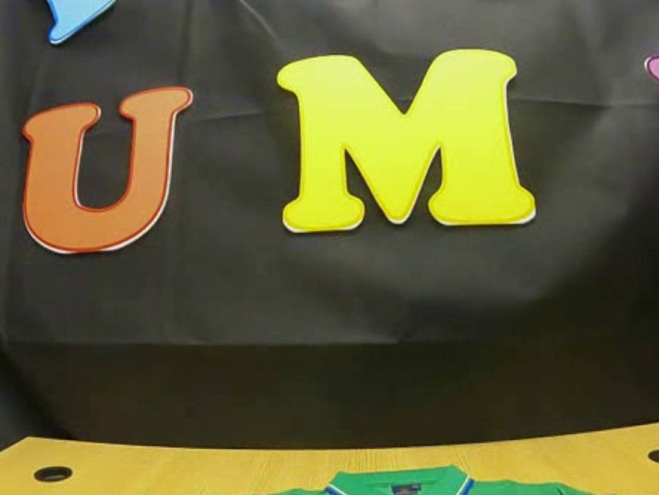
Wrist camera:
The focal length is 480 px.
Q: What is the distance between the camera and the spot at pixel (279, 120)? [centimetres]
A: 68.9 cm.
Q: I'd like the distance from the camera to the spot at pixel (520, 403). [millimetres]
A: 623 mm.
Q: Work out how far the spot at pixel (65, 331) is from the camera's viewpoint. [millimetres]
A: 635 mm.
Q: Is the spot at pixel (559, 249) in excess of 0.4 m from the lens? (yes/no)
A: Yes.
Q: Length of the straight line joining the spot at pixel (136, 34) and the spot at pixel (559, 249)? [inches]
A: 31.7 in.
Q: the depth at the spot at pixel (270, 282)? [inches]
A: 25.5 in.
